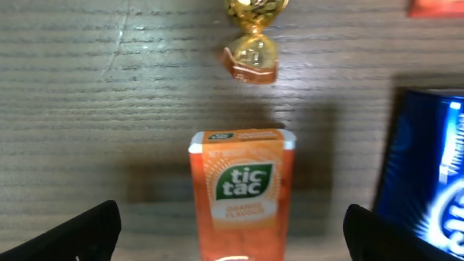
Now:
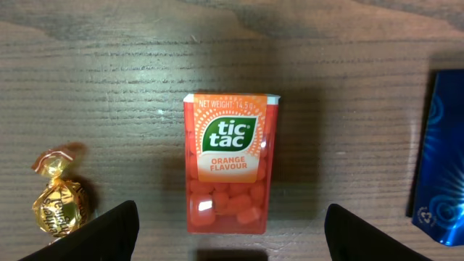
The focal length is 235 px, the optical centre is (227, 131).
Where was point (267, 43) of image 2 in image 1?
out of view
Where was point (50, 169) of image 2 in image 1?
out of view
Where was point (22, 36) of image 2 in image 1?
out of view
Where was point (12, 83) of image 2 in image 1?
out of view
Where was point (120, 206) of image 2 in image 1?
on the gripper
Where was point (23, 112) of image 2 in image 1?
out of view
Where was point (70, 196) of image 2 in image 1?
out of view
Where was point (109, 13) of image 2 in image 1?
out of view
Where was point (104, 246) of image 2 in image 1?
on the gripper
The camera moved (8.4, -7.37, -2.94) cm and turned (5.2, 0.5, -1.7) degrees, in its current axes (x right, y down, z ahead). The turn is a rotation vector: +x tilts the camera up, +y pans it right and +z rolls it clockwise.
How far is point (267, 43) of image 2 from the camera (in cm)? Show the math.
In image 1: out of view, so can't triangulate
Estimated depth ≈ 10.6 cm
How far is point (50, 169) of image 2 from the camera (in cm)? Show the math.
In image 1: out of view, so can't triangulate
Estimated depth ≈ 10.6 cm
